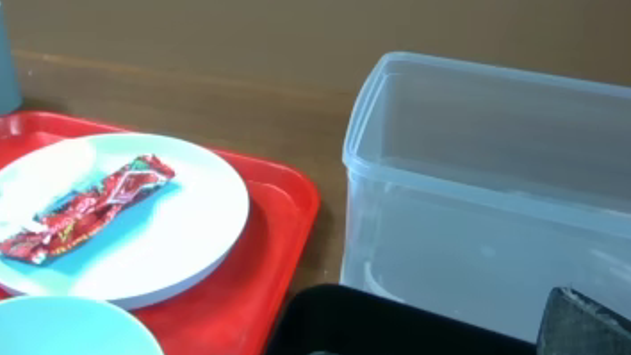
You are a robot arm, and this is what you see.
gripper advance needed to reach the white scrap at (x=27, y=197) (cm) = 26.8
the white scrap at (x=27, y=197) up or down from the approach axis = down
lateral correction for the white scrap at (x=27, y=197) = left
